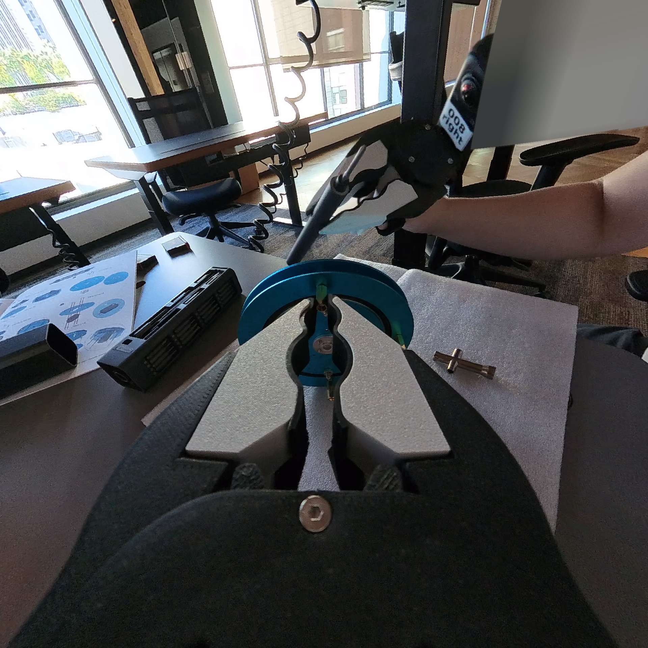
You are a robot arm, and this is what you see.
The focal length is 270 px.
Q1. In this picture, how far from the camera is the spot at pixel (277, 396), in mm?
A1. Close to 79 mm.

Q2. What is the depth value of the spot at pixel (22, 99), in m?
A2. Its depth is about 2.190 m.

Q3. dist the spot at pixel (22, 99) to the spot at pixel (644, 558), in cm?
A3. I'd say 382.4 cm.

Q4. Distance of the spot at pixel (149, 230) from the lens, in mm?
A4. It's roughly 2809 mm from the lens.

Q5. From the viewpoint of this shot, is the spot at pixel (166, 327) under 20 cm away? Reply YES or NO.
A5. NO

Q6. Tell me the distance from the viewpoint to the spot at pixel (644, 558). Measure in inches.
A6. Roughly 5.3 in from the viewpoint.

